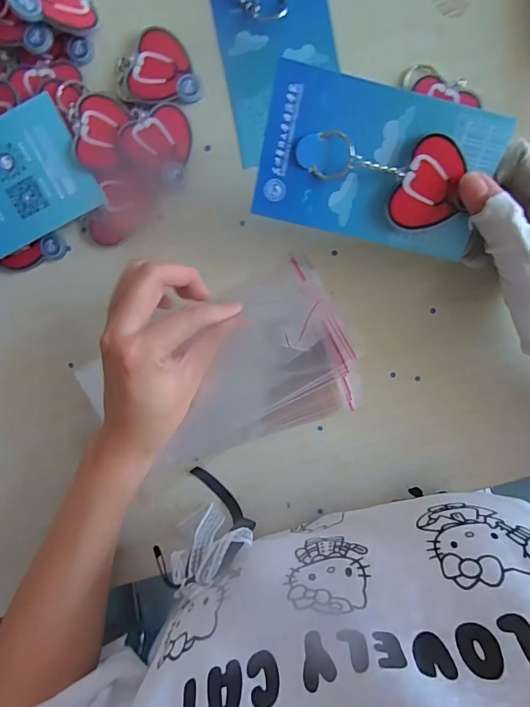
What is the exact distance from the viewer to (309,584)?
0.21 metres

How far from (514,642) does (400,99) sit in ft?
0.87

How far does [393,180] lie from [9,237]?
266 millimetres

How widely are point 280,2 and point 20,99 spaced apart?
0.19 meters

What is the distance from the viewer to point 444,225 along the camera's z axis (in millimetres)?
243

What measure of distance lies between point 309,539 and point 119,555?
0.17 meters

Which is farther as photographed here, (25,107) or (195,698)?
(25,107)

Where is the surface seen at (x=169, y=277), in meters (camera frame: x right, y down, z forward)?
(-0.058, -0.045, 0.244)

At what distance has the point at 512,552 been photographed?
188 mm

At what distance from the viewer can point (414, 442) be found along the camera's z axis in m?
0.30

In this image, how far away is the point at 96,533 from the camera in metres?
0.26

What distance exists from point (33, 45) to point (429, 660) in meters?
0.42

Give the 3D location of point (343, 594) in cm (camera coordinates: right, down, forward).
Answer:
(4.0, 12.3, 20.0)

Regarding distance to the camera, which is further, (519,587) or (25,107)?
(25,107)

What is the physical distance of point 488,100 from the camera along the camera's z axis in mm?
278

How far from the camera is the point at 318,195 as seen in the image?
24.0 centimetres

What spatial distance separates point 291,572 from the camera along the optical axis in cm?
21.9

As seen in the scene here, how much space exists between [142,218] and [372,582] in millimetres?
281

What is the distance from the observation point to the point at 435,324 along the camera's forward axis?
0.29 metres

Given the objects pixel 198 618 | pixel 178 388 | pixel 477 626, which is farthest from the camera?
pixel 178 388

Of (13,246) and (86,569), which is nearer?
(86,569)

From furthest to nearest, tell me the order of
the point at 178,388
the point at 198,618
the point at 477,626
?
the point at 178,388 → the point at 198,618 → the point at 477,626

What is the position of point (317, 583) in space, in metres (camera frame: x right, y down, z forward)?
(0.028, 0.123, 0.209)
